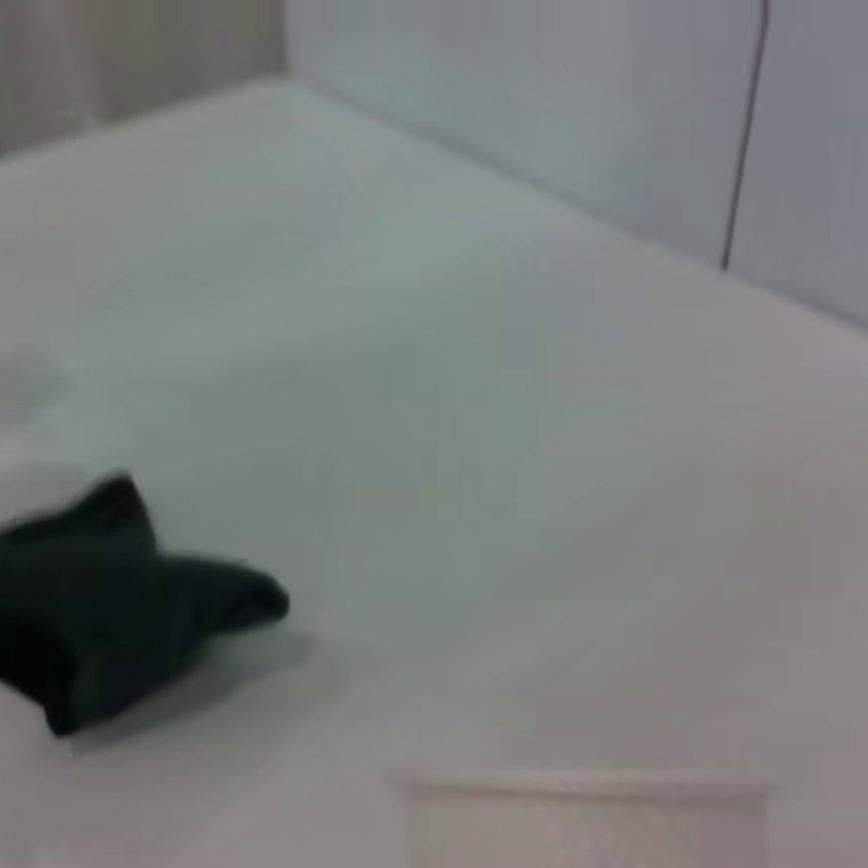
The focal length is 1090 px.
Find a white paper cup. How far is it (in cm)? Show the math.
Pixel: (528, 818)
Edges: (407, 820), (765, 820)
Size in the image = 765 - 407 = 358 px
Real size: about 9.4 cm
Depth = focal length * real size / size in the image = 1090 * 9.4 / 358 = 28.6 cm
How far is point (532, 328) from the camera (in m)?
0.50
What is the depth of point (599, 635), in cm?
34.8
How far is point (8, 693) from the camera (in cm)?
34.8
